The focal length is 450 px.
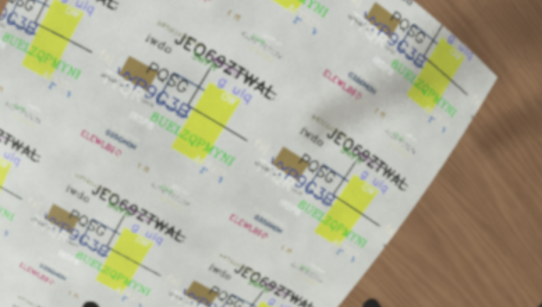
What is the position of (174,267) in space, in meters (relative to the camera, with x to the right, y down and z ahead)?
(-0.045, 0.054, 0.207)

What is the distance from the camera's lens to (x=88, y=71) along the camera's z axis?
0.181 meters

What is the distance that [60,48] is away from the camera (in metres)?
0.177

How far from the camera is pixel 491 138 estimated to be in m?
0.214

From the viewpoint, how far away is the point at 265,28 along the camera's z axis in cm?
18.8

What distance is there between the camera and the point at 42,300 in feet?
0.661

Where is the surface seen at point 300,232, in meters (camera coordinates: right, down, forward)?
(0.014, 0.037, 0.211)

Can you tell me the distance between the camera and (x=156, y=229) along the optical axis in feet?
0.660

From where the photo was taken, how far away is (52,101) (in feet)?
0.595

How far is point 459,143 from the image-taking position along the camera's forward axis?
0.212 meters

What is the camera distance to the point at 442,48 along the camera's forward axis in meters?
0.200

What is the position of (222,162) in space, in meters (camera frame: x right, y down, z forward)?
(-0.021, 0.004, 0.198)
